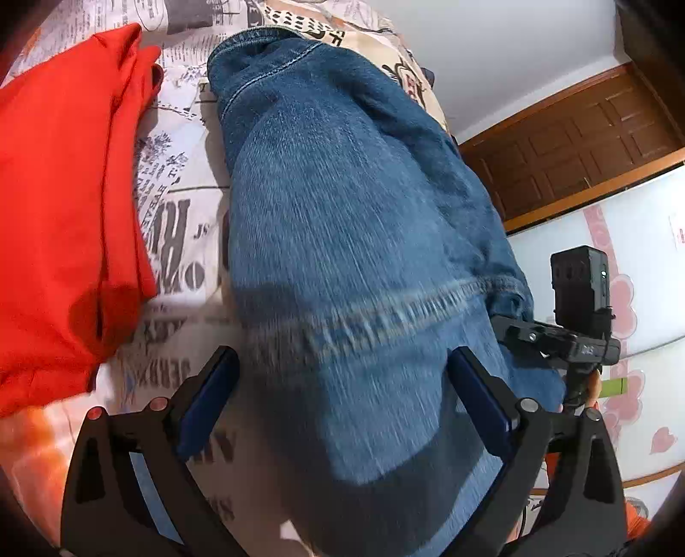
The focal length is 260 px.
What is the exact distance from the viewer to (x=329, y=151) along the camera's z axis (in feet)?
0.333

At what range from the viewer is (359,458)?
3.22 inches

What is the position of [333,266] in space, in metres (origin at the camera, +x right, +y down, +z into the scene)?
(-0.003, -0.004, 0.091)

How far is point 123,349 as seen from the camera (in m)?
0.089

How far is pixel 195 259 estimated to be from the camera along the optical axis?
123mm

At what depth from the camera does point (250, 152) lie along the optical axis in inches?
4.12

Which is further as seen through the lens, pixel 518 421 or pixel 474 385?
pixel 474 385

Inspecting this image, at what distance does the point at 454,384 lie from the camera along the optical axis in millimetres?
98

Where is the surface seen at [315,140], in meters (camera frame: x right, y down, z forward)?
(-0.012, -0.058, 0.102)

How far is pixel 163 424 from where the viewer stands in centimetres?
5.8

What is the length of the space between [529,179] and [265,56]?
1949 millimetres

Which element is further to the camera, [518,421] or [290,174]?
[290,174]

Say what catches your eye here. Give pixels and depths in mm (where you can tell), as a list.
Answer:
- newspaper-print cover (180, 163): 127 mm
- white wardrobe (621, 274)
- red garment (64, 206)
- wooden door (578, 142)

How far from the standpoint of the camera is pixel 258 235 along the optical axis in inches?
3.83

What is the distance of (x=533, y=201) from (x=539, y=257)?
731 mm

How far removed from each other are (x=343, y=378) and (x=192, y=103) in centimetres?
19.7

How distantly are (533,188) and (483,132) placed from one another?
2.056ft

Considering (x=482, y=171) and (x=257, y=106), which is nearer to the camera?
(x=257, y=106)
